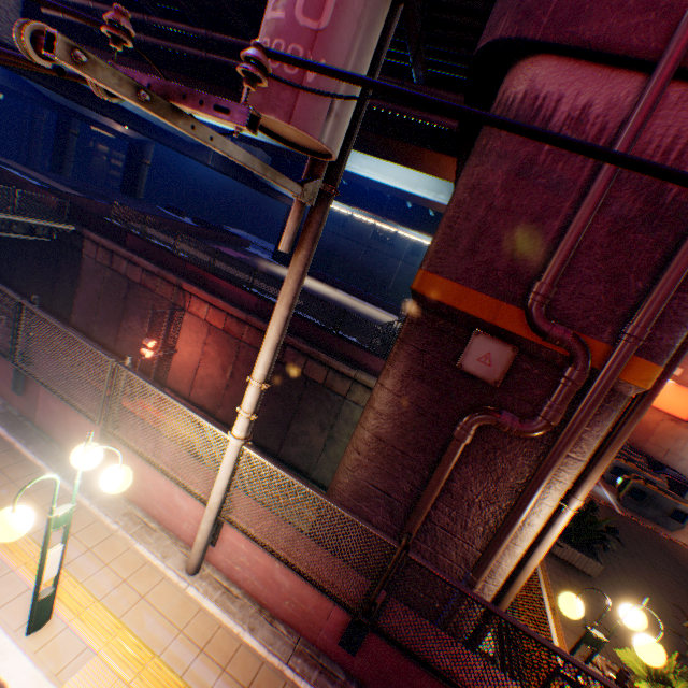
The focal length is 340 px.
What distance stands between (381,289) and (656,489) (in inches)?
1501

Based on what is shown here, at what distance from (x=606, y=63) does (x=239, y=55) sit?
33.0 feet

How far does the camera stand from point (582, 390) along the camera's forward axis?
446 cm

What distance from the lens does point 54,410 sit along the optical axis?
5.99 metres

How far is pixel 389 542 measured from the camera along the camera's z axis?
3.79 m

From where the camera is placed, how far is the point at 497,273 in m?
4.58

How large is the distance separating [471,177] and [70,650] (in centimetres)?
730

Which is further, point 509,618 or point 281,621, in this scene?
point 281,621

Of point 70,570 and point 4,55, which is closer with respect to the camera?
point 4,55

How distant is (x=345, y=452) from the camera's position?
5.93m

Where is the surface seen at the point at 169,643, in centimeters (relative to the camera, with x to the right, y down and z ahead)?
(-208, 357, 410)

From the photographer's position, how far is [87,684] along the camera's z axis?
11.6 feet

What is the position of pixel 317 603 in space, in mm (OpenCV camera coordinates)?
(-346, 3408, 4516)

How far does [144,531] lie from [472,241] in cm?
637

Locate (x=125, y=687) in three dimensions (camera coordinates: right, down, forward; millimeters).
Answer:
(-2300, 3612, 3617)

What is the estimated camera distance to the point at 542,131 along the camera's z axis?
1.22 m

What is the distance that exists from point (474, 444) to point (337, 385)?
10.9 meters

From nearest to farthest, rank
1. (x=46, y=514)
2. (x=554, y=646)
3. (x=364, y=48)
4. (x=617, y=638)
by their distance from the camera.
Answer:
(x=364, y=48) < (x=554, y=646) < (x=46, y=514) < (x=617, y=638)

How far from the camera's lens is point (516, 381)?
4.71 metres

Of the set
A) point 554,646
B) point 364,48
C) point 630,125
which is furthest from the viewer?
point 630,125

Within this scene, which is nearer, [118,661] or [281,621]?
[118,661]

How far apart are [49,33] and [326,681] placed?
20.5ft

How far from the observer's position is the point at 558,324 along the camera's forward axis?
441 centimetres
